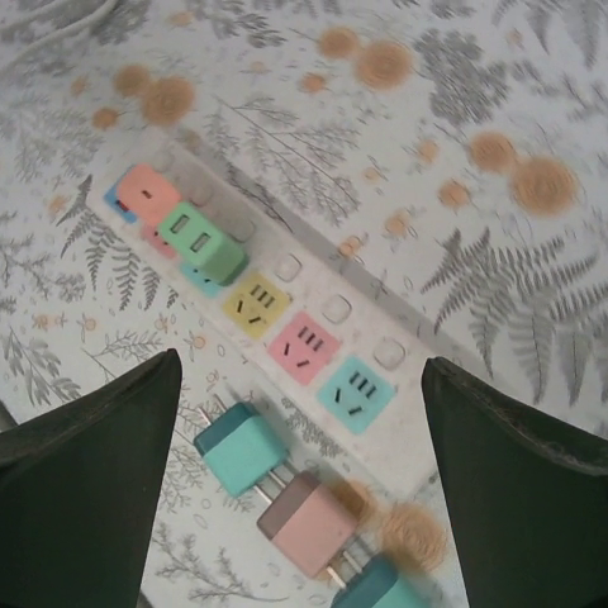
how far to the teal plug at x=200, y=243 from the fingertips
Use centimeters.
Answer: about 15.6 centimetres
